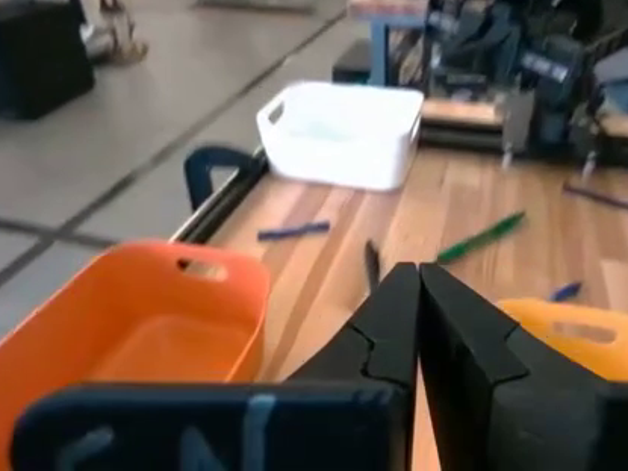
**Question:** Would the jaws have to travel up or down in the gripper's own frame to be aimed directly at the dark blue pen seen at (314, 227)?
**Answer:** Shift down.

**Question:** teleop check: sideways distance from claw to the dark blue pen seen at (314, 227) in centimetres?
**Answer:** Should be 8.5cm left.

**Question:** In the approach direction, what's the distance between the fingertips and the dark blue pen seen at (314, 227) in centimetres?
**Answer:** 40.7cm.

